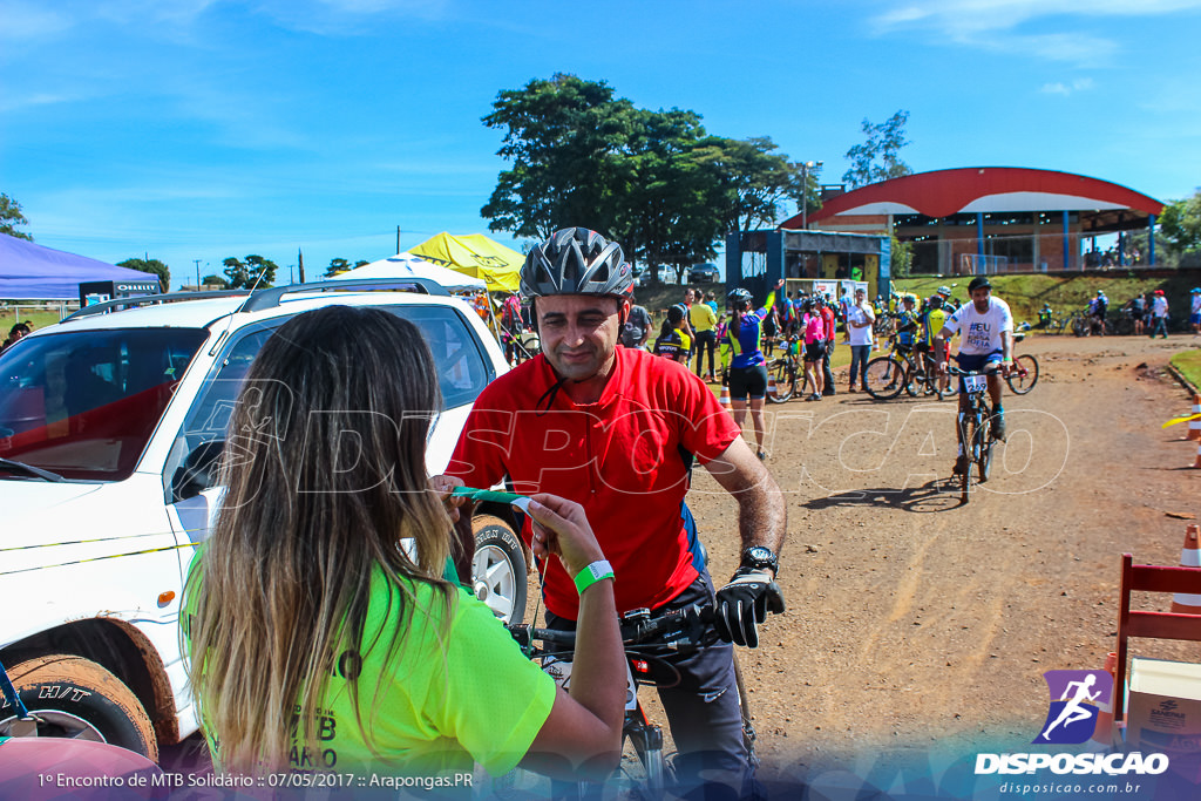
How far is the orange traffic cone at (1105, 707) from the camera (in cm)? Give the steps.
Opposite edges: (1109, 653), (1109, 745)
Actual span ~ 37.0 cm
Span in pixels = 745 - 653 = 92 px
Focal length ~ 780 px
Distance = focal length * actual span / span in pixels = 780 * 37.0 / 92 = 313.7 cm
